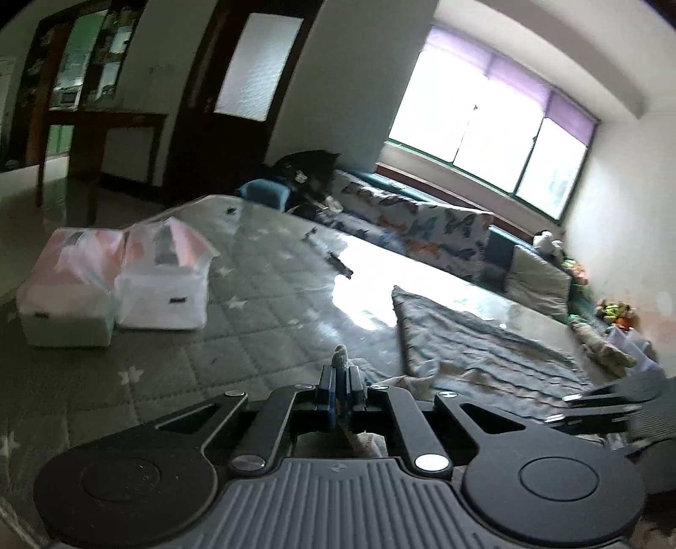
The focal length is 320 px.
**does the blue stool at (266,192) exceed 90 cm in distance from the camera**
yes

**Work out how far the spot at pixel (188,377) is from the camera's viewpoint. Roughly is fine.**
23 cm

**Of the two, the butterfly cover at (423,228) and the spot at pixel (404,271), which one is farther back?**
the butterfly cover at (423,228)

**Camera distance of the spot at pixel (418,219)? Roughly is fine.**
192 cm

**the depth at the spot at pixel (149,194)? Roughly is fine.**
208 cm

